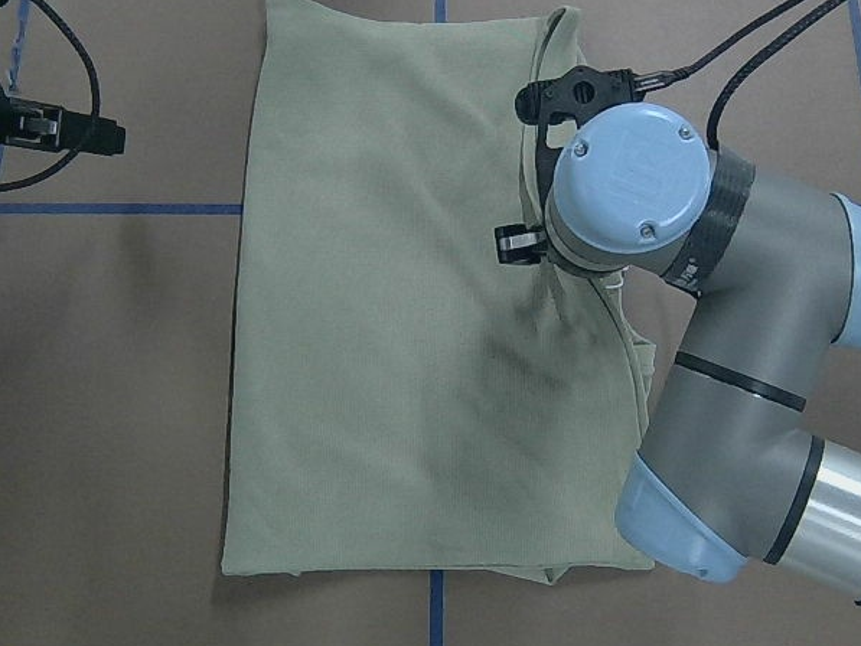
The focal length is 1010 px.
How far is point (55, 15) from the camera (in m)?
0.969
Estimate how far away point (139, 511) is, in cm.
80.1
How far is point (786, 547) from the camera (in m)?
0.531
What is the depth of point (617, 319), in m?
0.830
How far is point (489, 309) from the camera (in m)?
0.855
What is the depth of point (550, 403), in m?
0.829
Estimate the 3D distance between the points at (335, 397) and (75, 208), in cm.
29.6
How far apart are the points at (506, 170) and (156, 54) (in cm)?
35.6
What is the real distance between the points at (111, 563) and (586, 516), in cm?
37.4
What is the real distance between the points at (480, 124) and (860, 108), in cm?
35.5
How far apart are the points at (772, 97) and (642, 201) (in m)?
0.498
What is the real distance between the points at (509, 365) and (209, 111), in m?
0.370
